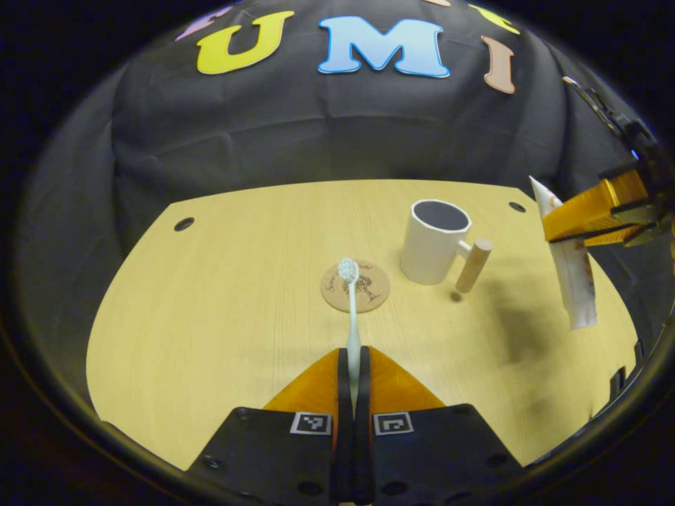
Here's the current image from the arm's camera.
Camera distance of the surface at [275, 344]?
0.253 m.
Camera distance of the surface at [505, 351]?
0.210 m.
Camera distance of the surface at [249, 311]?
0.292 m.
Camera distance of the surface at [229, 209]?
0.518 m.
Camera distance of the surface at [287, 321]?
0.280 m.
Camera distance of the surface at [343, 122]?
0.595 m.
